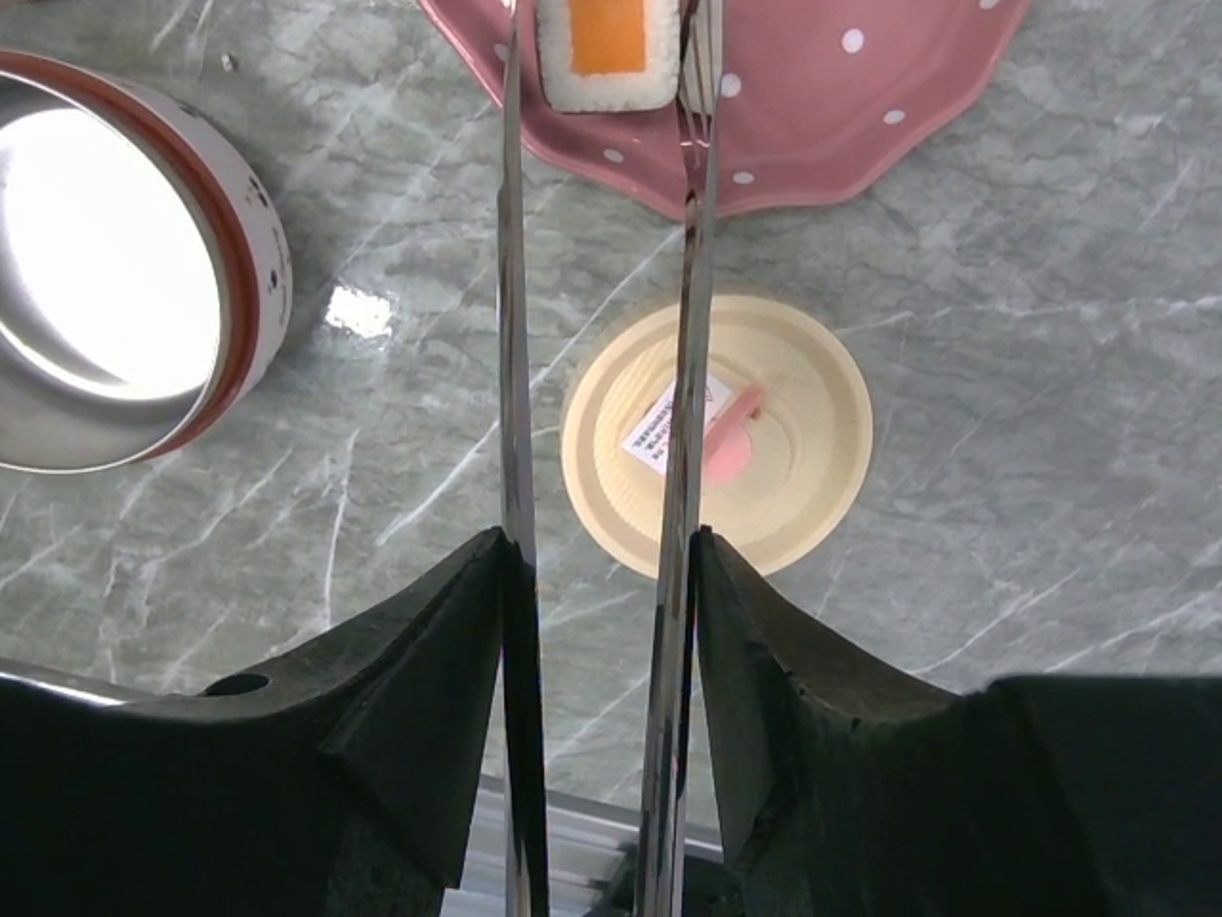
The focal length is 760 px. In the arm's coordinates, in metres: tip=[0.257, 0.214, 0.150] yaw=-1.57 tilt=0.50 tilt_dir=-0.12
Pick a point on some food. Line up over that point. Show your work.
Food: pixel (608, 52)
Where the gripper would land: (592, 377)
Gap right in the image ≈ 0.007 m
Gap up in the image ≈ 0.099 m
Image right, in the arm's axes = (cos(yaw), sin(yaw)) = (cos(-1.57), sin(-1.57)) = (0.001, -1.000)
Image up, in the arm's axes = (-sin(yaw), cos(yaw)) = (1.000, 0.001)
Move = gap right × image right + gap up × image up = 0.007 × (0.001, -1.000) + 0.099 × (1.000, 0.001) = (0.099, -0.007) m
Goal = tip + move = (0.257, 0.214) + (0.099, -0.007) = (0.356, 0.207) m
Distance to move = √(0.099² + (-0.007)²) = 0.099 m
Lined up to begin with (within 0.02 m)? 0.099 ≥ 0.02, so no
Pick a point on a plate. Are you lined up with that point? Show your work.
Plate: pixel (833, 85)
Where the gripper would land: (592, 377)
Gap right in the image ≈ 0.080 m
Gap up in the image ≈ 0.093 m
Image right, in the arm's axes = (cos(yaw), sin(yaw)) = (cos(-1.57), sin(-1.57)) = (0.001, -1.000)
Image up, in the arm's axes = (-sin(yaw), cos(yaw)) = (1.000, 0.001)
Move = gap right × image right + gap up × image up = 0.080 × (0.001, -1.000) + 0.093 × (1.000, 0.001) = (0.093, -0.080) m
Goal = tip + move = (0.257, 0.214) + (0.093, -0.080) = (0.350, 0.134) m
Distance to move = √(0.093² + (-0.080)²) = 0.123 m
Lined up (within 0.02 m)? 0.123 ≥ 0.02, so no
